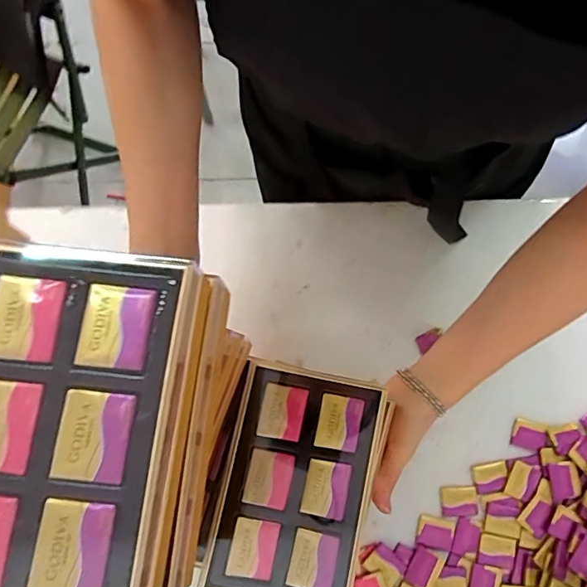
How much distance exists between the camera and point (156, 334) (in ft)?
0.748

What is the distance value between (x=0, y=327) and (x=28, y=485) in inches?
2.86

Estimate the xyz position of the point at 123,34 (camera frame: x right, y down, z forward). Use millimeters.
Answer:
(-114, -174, 375)

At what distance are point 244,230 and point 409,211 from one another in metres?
0.209

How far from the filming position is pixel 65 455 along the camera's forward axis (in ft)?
0.692

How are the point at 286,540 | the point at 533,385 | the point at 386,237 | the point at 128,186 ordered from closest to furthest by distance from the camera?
1. the point at 286,540
2. the point at 128,186
3. the point at 533,385
4. the point at 386,237

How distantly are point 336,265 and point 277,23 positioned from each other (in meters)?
0.346

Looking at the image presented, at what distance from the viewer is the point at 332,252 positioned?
611 millimetres

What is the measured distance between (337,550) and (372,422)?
93mm

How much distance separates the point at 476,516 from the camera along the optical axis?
49.0 centimetres

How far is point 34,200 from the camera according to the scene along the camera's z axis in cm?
164.6

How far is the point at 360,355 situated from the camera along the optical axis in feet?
1.879

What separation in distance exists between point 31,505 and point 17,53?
1.240m

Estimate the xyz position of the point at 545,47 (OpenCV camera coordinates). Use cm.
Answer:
(10.8, -10.2, 21.1)

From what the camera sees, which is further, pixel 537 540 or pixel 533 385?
pixel 533 385

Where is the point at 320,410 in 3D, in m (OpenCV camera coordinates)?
(0.021, 0.089, 0.347)

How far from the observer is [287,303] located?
58.8cm

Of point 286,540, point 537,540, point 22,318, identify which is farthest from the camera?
point 537,540

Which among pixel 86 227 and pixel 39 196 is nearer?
pixel 86 227

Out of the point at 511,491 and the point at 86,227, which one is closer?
the point at 511,491

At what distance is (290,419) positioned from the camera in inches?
13.60

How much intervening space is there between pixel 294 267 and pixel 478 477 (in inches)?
13.08

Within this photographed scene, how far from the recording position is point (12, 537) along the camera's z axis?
0.203 m
